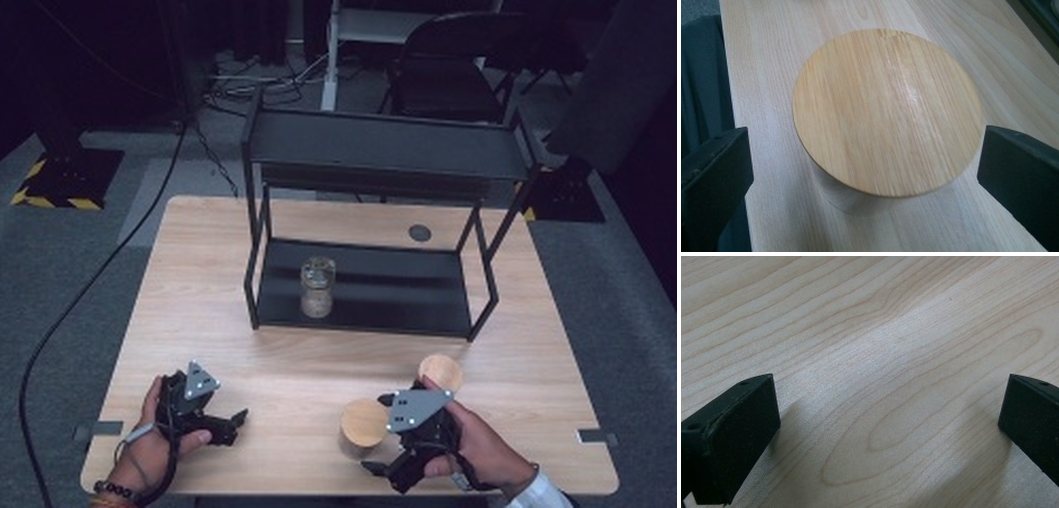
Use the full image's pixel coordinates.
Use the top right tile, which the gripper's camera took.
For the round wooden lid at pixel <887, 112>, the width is 6.6 cm.
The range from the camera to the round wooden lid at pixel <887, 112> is 8.3 cm.
